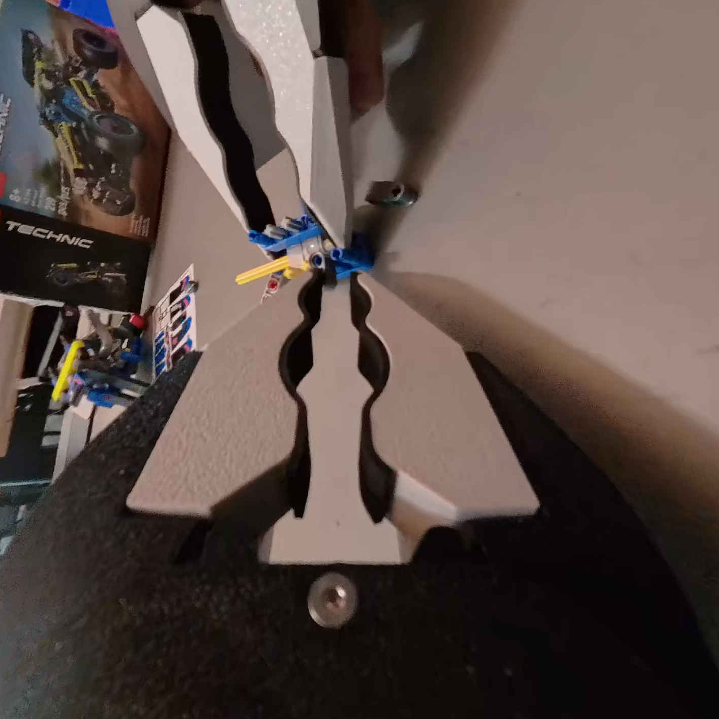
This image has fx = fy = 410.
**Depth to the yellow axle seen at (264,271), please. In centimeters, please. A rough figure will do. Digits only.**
18

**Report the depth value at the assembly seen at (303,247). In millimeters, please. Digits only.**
164

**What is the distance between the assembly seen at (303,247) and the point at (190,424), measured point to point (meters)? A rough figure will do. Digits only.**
0.11

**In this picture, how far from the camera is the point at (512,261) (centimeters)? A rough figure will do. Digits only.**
13

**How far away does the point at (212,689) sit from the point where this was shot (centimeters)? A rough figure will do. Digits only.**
5

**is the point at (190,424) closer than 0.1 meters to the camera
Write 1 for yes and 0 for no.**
1

